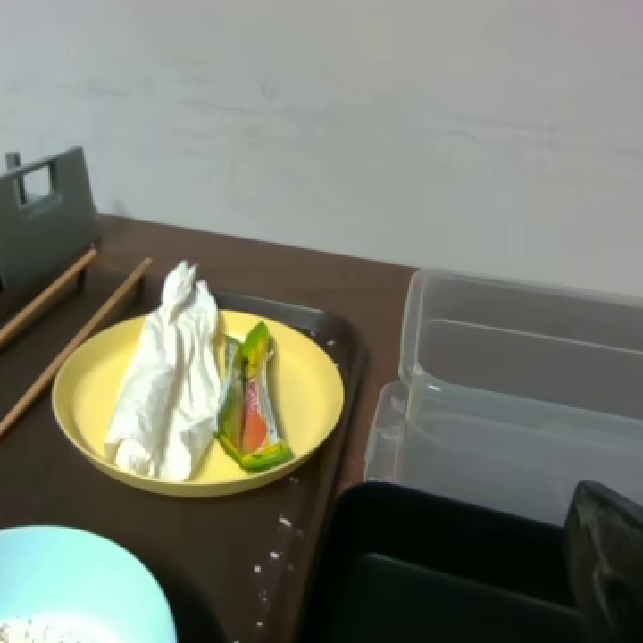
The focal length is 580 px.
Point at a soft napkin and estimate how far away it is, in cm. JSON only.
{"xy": [163, 420], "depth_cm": 34.1}
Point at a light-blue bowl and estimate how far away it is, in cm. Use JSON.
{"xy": [65, 574], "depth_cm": 23.8}
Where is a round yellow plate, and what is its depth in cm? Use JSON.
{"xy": [306, 384], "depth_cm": 39.3}
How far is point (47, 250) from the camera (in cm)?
54.5
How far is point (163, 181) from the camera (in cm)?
65.0
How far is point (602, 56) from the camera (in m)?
0.478
